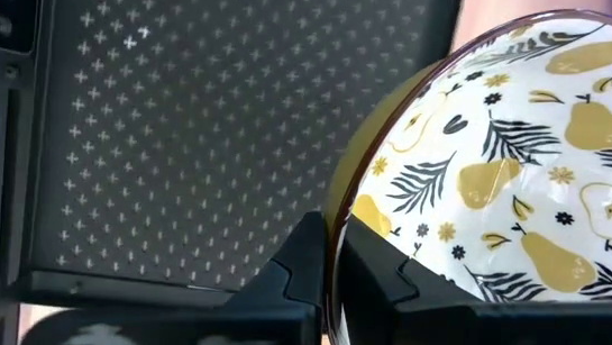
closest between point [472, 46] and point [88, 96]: Point [472, 46]
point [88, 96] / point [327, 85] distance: 5.5 in
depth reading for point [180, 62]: 8.4 in
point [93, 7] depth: 7.9 in
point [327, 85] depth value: 8.9 in
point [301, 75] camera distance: 8.8 in
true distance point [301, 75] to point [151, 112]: 3.6 in
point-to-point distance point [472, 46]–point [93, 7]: 8.1 in
